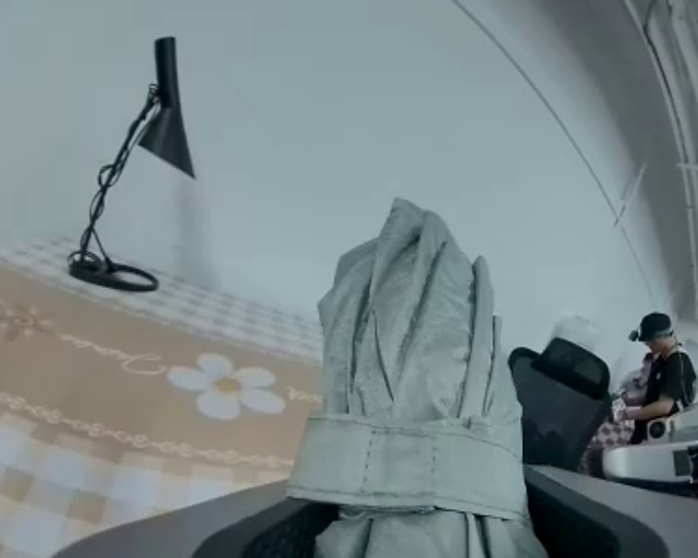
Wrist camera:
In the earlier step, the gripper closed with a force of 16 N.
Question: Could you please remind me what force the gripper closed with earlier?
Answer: It was 16 N.

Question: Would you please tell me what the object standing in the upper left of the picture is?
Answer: It is a black desk lamp with a cone-shaped shade.

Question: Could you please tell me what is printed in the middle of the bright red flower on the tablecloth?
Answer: The large flower on the tablecloth is actually white rather than red, and it has a tan center.

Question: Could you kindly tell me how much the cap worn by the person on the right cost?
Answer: Sorry, I can't tell its price from a photo.

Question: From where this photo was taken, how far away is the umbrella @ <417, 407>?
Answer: About 86mm.

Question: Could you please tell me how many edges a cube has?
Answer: A cube has twelve edges.

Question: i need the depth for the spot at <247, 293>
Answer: The camera is 947mm from the spot at <247, 293>.

